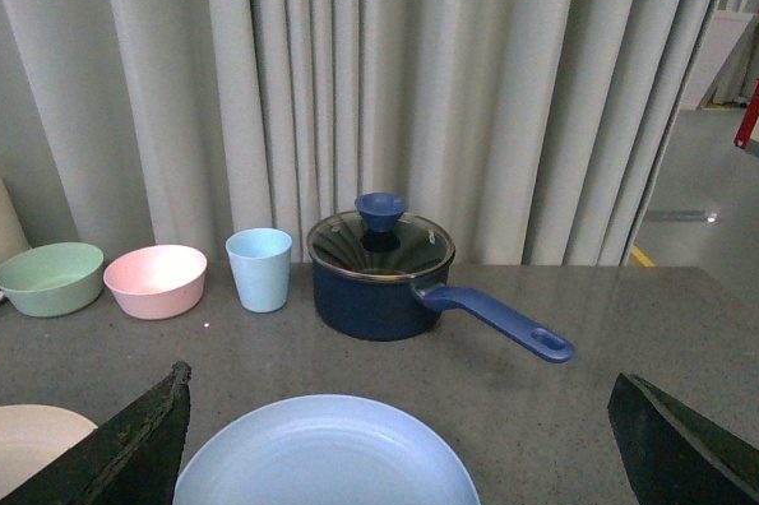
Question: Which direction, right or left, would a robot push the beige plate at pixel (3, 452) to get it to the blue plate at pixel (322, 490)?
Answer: right

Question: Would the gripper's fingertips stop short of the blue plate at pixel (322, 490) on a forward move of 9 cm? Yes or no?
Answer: yes

